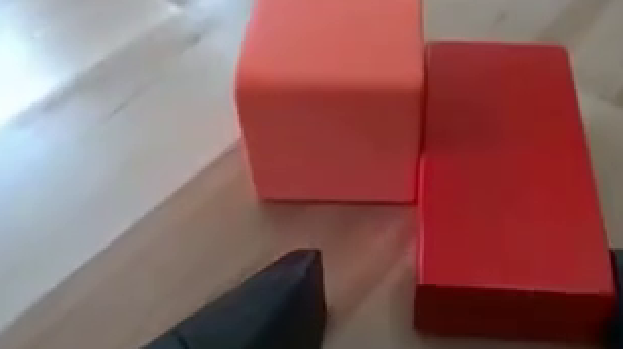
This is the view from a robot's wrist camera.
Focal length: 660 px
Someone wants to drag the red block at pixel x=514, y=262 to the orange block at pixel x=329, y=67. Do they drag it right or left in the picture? left
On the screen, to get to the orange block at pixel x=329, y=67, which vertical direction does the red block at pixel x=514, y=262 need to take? up
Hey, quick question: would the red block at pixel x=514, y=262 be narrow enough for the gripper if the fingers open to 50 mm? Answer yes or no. yes
